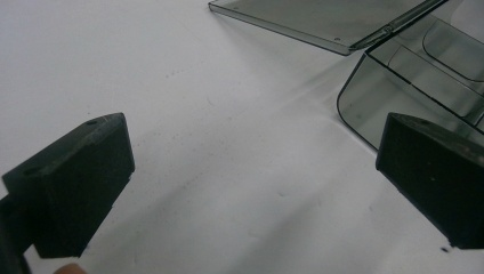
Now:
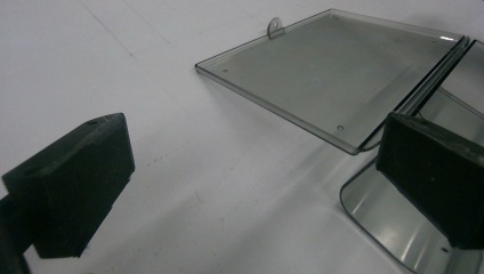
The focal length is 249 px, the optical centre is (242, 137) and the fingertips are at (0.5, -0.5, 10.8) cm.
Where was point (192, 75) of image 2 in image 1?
[206, 14]
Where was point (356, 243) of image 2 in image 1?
[351, 145]
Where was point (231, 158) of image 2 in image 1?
[239, 75]
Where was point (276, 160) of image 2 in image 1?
[281, 80]
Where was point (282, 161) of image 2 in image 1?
[286, 80]
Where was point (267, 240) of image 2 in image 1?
[269, 136]
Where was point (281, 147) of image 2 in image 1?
[286, 71]
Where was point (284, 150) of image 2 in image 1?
[289, 72]
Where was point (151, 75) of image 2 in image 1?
[169, 12]
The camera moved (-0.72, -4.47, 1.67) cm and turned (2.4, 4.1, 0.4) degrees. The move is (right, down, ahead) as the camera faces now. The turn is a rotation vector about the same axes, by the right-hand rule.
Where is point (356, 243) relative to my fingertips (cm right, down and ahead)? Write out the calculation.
Match in image 1: (351, 145)
Lens distortion: small
Corrected for the turn = (351, 145) rotated by (-2.4, -4.1, -0.4) degrees = (331, 154)
Disparity in y = 154 - 243 = -89 px
Pixels from centre = 154 - 137 = 17 px
Depth = (focal length · move down - pixels from centre · move ahead) / disparity = (249 · (-4.47) - 17 · 1.67) / (-89) = (-1113.03 - 28.39) / (-89) = -1141.42 / (-89) = 12.8 cm
Right of the camera = (x - centre x) · depth / focal length = (356 - 242) · 12.8 / 249 = 5.9 cm
Down from the camera = (y - centre y) · depth / focal length = (243 - 137) · 12.8 / 249 = 5.4 cm
From the fingertips = (right, down, depth) - fingertips = (5.9, 5.4, 12.8) - (0.5, -0.5, 10.8) = (5.4, 5.9, 2.0) cm
Between the fingers? no
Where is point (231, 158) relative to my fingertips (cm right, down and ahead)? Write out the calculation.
Match in image 1: (239, 75)
Lens distortion: small
Corrected for the turn = (239, 75) rotated by (-2.4, -4.1, -0.4) degrees = (221, 86)
Disparity in y = 86 - 158 = -72 px
Pixels from centre = 86 - 137 = -51 px
Depth = (focal length · move down - pixels from centre · move ahead) / disparity = (249 · (-4.47) - (-51) · 1.67) / (-72) = (-1113.03 - (-85.17)) / (-72) = -1027.86 / (-72) = 14.3 cm
Right of the camera = (x - centre x) · depth / focal length = (231 - 242) · 14.3 / 249 = -0.6 cm
Down from the camera = (y - centre y) · depth / focal length = (158 - 137) · 14.3 / 249 = 1.2 cm
From the fingertips = (right, down, depth) - fingertips = (-0.6, 1.2, 14.3) - (0.5, -0.5, 10.8) = (-1.1, 1.7, 3.5) cm
Between the fingers? no
